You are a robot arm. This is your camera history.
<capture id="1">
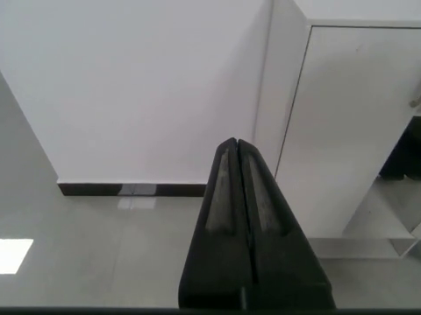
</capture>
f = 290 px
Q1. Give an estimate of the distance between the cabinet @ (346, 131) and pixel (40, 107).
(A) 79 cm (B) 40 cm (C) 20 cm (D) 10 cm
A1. A

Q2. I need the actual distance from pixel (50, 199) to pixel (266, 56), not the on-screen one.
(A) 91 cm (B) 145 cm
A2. A

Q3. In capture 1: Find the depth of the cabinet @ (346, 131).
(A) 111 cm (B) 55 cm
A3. B

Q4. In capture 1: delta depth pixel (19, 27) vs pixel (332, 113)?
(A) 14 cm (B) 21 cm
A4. A

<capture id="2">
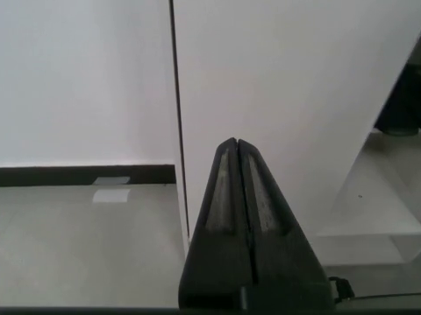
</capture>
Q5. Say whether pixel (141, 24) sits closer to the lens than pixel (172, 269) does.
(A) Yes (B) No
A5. A

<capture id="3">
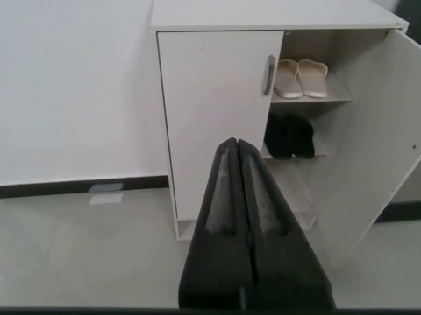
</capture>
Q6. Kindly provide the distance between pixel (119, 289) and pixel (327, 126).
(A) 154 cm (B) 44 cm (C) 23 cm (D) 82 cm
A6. D

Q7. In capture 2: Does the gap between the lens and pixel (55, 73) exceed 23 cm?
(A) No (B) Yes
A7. B

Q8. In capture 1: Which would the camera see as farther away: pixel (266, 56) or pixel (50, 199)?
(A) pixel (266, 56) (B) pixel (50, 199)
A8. B

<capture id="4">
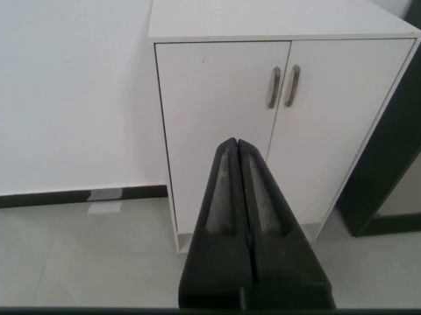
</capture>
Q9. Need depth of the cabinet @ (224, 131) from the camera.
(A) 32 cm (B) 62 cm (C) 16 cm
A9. B

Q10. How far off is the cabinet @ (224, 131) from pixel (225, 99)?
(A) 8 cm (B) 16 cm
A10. A

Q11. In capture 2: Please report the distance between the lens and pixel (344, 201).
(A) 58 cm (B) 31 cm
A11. A

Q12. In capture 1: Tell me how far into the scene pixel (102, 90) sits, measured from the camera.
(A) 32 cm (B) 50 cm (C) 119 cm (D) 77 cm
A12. D

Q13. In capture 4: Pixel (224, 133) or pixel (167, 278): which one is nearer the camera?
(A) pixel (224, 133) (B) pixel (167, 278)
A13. A

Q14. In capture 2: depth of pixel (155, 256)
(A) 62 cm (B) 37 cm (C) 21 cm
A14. A

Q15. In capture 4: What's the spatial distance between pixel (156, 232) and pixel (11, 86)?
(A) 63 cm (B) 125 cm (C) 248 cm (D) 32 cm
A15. A

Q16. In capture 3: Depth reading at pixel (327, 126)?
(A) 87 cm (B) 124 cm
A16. A

